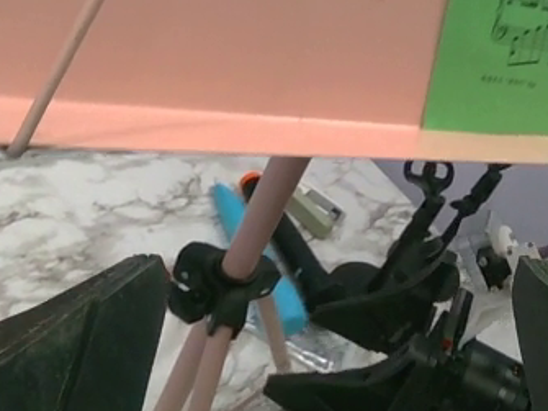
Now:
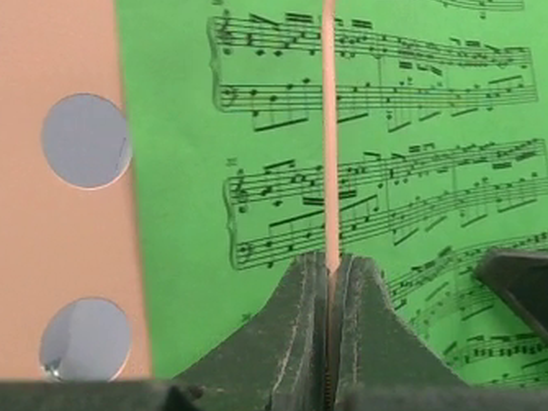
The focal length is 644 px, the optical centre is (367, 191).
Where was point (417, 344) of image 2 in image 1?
on the gripper
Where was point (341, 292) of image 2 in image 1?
on the gripper
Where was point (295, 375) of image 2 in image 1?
on the gripper
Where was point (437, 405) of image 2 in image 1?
on the gripper
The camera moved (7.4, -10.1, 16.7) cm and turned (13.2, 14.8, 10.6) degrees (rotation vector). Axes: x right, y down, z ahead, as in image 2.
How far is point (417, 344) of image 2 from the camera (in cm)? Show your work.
Match in image 1: it moves with the camera, so can't triangulate
Depth ≈ 9.1 cm
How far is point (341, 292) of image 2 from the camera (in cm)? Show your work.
Match in image 1: it moves with the camera, so can't triangulate
Depth ≈ 11.7 cm
